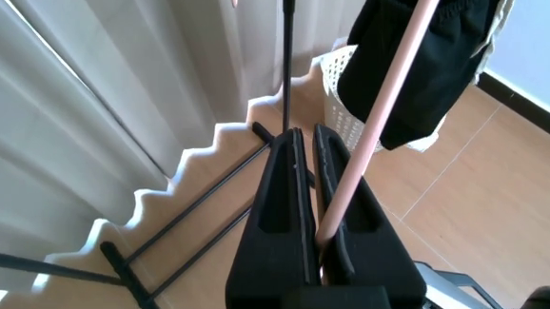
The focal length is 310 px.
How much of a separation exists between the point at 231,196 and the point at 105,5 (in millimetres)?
789

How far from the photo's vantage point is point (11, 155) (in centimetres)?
71.2

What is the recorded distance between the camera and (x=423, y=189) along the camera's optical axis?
1.24 metres

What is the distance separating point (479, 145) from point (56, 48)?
4.938ft

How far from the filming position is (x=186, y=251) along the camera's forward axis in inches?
45.94

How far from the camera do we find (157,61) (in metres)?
0.83

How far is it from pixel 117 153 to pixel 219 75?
1.352 ft

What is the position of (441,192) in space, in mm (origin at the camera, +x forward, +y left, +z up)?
(1228, -669, -152)

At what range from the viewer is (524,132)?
4.401 feet

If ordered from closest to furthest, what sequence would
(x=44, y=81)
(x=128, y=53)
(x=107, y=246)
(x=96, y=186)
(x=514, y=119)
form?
(x=44, y=81) → (x=128, y=53) → (x=96, y=186) → (x=107, y=246) → (x=514, y=119)

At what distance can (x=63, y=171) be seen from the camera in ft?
2.76

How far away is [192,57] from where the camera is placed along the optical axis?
0.96m

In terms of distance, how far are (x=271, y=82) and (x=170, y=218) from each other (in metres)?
0.70

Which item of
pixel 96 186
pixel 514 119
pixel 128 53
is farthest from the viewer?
pixel 514 119

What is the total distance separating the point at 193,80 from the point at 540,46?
4.428ft

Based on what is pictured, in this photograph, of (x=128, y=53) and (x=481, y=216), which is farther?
(x=481, y=216)

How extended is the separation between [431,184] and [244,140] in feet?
2.64

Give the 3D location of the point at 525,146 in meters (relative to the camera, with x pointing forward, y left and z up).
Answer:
(1.308, -1.087, 0.033)

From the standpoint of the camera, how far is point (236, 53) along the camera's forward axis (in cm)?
100.9

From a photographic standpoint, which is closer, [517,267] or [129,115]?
[129,115]

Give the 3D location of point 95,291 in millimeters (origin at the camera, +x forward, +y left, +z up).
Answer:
(1116, 639, -489)

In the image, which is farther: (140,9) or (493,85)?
(493,85)

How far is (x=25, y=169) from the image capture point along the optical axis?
77.7 cm
